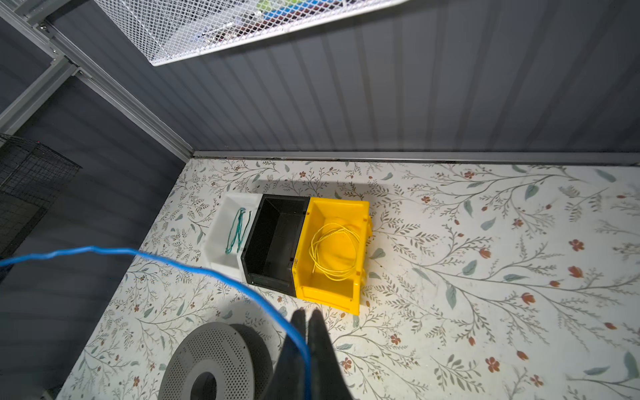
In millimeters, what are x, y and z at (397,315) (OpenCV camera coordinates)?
(152, 193, 383)

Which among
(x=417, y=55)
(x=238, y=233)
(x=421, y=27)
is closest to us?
(x=421, y=27)

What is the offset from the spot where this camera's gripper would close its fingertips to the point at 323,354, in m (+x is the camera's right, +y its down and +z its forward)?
(0.006, -0.006, -0.027)

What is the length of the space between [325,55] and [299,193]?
0.296 metres

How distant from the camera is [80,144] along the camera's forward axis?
616 mm

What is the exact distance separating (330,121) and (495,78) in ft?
0.993

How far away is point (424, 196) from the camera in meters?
0.457

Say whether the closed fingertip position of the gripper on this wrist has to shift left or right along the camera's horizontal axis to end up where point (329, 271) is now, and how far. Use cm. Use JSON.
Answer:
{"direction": "right", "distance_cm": 4.0}

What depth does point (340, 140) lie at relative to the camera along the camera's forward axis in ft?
1.911

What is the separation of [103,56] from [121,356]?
2.322ft

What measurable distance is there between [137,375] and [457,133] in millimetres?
863

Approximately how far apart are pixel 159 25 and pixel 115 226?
25.48 inches

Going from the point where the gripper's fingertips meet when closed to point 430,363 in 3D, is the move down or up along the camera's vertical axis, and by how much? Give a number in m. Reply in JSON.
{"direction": "down", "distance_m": 0.189}

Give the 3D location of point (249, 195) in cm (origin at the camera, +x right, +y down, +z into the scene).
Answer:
(-13.9, 0.0, 53.0)

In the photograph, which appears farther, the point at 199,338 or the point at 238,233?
the point at 238,233

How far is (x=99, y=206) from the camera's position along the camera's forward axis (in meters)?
0.661

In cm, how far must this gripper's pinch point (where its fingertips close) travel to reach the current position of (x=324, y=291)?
32.8

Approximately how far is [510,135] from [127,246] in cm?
105.7

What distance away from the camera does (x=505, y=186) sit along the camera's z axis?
1.348ft

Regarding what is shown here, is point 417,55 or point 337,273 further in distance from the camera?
point 337,273

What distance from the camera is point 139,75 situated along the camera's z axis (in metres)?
0.595

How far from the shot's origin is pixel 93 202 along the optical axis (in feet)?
2.129

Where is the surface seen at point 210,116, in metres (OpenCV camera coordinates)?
(-0.287, -0.216, 0.659)

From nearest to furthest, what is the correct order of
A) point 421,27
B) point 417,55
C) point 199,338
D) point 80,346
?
point 421,27 < point 417,55 < point 199,338 < point 80,346

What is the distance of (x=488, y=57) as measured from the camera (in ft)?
1.069

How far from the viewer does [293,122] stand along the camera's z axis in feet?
1.897

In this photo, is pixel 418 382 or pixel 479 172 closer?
pixel 418 382
